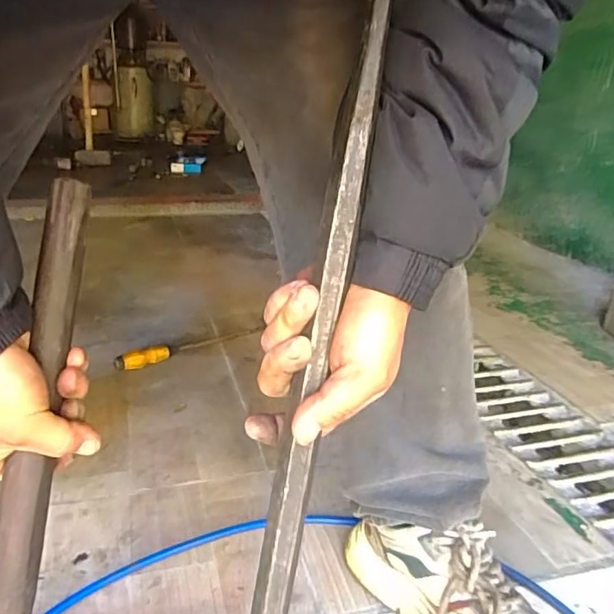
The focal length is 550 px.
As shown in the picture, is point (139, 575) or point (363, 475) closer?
point (363, 475)

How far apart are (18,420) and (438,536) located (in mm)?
415

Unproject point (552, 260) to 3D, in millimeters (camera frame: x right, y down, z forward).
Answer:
(895, -173, 2085)

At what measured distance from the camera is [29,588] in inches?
14.86

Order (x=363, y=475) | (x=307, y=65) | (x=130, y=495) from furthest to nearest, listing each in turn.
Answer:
(x=130, y=495) → (x=363, y=475) → (x=307, y=65)

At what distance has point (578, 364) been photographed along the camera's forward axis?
133.7 centimetres

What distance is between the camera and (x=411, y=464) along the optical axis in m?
0.549

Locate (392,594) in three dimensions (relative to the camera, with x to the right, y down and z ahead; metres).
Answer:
(0.093, 0.323, 0.633)

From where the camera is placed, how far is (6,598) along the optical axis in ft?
1.217

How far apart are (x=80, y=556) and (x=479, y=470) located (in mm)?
493

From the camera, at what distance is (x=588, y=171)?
199.1cm

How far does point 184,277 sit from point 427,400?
1.673 meters

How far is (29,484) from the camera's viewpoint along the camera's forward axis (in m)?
0.377

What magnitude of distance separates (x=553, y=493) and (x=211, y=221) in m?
1.864

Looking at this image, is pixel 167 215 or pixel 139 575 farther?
pixel 167 215

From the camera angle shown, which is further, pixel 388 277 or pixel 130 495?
pixel 130 495

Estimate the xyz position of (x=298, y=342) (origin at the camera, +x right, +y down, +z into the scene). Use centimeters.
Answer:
(-0.6, 2.2, 34.9)

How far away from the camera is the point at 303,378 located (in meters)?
0.361

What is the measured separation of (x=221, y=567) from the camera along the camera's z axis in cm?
67.1

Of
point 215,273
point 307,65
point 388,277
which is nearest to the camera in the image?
point 388,277

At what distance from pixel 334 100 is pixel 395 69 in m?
0.075

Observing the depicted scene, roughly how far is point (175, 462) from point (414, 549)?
0.451 metres

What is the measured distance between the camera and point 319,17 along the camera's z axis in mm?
410
